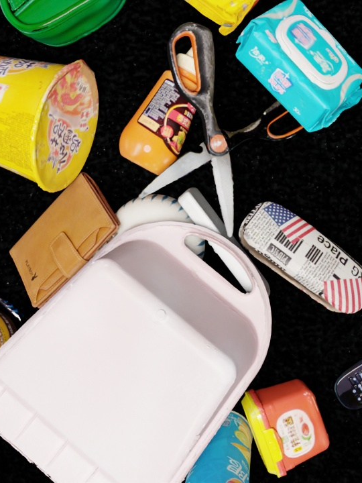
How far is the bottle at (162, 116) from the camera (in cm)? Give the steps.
Endpoints: (172, 78), (120, 154)
Physical size ~ 10.1 cm
Apparent size = sqrt((172 - 120)**2 + (154 - 78)**2) = 92 px
Focal length ~ 620 px
Distance = focal length * physical size / apparent size = 620 * 10.1 / 92 = 68.1 cm
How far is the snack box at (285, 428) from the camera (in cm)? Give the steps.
Endpoints: (250, 389), (282, 476)
Physical size ~ 10.8 cm
Apparent size = sqrt((282 - 250)**2 + (476 - 389)**2) = 93 px
Distance = focal length * physical size / apparent size = 620 * 10.8 / 93 = 72.0 cm
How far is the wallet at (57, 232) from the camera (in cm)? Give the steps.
Endpoints: (21, 279), (104, 196)
Physical size ~ 13.2 cm
Apparent size = sqrt((104 - 21)**2 + (279 - 196)**2) = 117 px
Distance = focal length * physical size / apparent size = 620 * 13.2 / 117 = 69.9 cm
